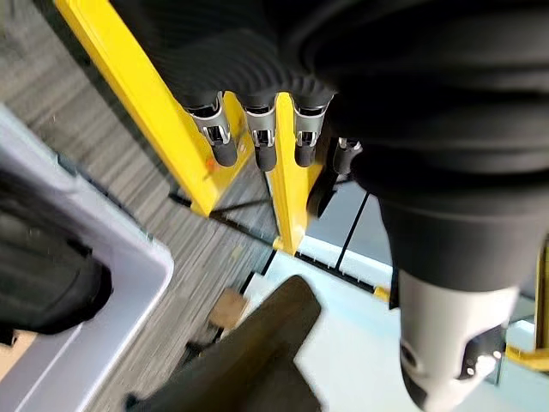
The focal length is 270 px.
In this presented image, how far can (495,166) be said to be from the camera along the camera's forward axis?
0.05 meters

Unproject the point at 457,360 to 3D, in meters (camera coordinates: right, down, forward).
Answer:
(0.048, 0.038, 0.074)

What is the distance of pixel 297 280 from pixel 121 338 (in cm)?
44.7

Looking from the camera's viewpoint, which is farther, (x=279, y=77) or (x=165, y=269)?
(x=165, y=269)

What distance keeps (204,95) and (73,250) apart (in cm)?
40.3

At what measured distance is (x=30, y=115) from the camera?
637 millimetres

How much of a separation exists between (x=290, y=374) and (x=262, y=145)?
0.412 feet

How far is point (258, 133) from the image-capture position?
0.514 ft

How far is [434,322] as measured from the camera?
0.07 m

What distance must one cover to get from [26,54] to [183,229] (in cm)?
78.8

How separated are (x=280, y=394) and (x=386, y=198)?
0.09 metres

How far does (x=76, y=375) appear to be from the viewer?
0.43 meters

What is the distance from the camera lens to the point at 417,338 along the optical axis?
79 millimetres

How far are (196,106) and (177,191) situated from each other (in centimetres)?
111.0

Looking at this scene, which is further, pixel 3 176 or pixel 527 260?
pixel 3 176

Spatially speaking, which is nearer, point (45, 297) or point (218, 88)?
point (218, 88)

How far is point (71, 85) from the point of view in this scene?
2.264ft

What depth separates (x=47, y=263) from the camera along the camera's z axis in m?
0.36

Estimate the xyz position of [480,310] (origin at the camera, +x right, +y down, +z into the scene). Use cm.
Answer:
(4.8, 2.2, 6.5)

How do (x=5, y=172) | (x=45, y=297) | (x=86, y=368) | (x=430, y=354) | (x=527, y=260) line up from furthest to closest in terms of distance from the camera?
1. (x=86, y=368)
2. (x=45, y=297)
3. (x=5, y=172)
4. (x=430, y=354)
5. (x=527, y=260)

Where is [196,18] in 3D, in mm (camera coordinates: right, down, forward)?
(-20, -47, 63)

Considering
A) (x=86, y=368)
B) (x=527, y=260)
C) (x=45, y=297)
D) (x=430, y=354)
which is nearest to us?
(x=527, y=260)

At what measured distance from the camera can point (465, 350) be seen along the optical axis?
0.07 m
